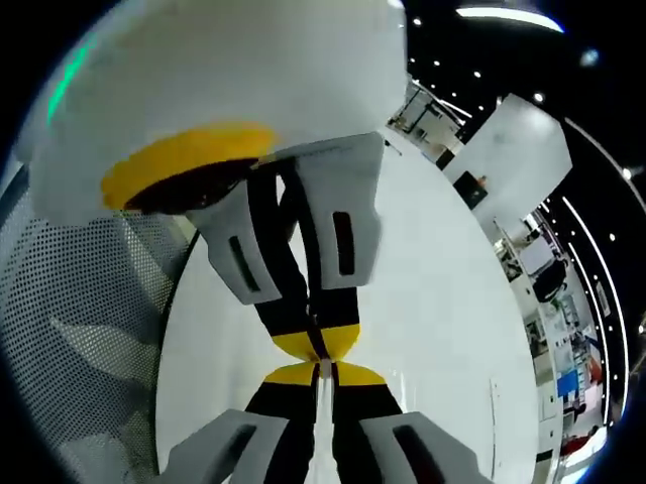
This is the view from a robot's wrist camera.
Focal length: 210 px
[request] How far away from the viewer does the spot at <263, 376> sit?
[reply] 17.5 cm
[request] What's the straight distance from the spot at <433, 100> over to the spot at <501, 311>?
[reply] 543.9 cm
[request] Going by depth from the camera, is the spot at <313, 205> the nearer one relative to the spot at <401, 148>?
[reply] Yes
[request] How far does the camera sit from the spot at <433, 100>?
[reply] 360.6 cm
